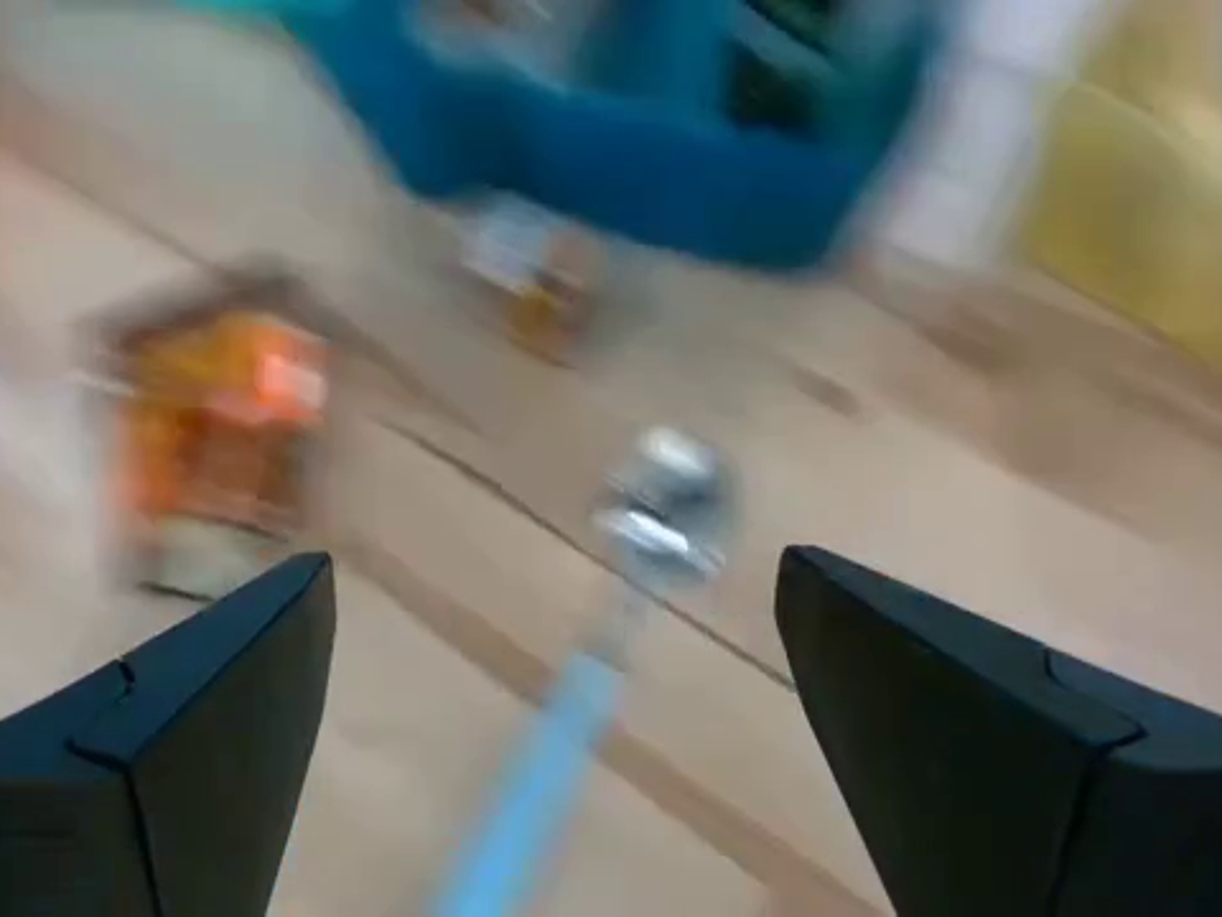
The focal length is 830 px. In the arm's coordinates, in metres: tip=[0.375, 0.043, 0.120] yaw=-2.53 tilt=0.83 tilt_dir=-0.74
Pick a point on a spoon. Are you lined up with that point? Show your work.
Spoon: at (602, 640)
Where the gripper would land if lowered straight down: (652, 720)
Offset right in the picture ≈ -0.012 m
Offset up in the picture ≈ 0.022 m
Picture right, in the arm's axes = (cos(yaw), sin(yaw)) = (cos(-2.53), sin(-2.53)) = (-0.819, -0.574)
Picture up, in the arm's axes = (-sin(yaw), cos(yaw)) = (0.574, -0.819)
Move = offset right × picture right + offset up × picture up = -0.012 × (-0.819, -0.574) + 0.022 × (0.574, -0.819) = (0.022, -0.011) m
New position = tip + move = (0.375, 0.043) + (0.022, -0.011) = (0.397, 0.032) m
Length of the move = √(0.022² + (-0.011)²) = 0.025 m
Lined up (within 0.02 m)? 0.025 ≥ 0.02, so no
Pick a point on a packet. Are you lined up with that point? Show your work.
Packet: at (210, 434)
Where the gripper would land if lowered straight down: (652, 720)
Offset right in the picture ≈ -0.125 m
Offset up in the picture ≈ 0.084 m
Picture right, in the arm's axes = (cos(yaw), sin(yaw)) = (cos(-2.53), sin(-2.53)) = (-0.819, -0.574)
Picture up, in the arm's axes = (-sin(yaw), cos(yaw)) = (0.574, -0.819)
Move = offset right × picture right + offset up × picture up = -0.125 × (-0.819, -0.574) + 0.084 × (0.574, -0.819) = (0.151, 0.003) m
New position = tip + move = (0.375, 0.043) + (0.151, 0.003) = (0.526, 0.046) m
Length of the move = √(0.151² + 0.003²) = 0.151 m
Lined up (within 0.02 m)? 0.151 ≥ 0.02, so no
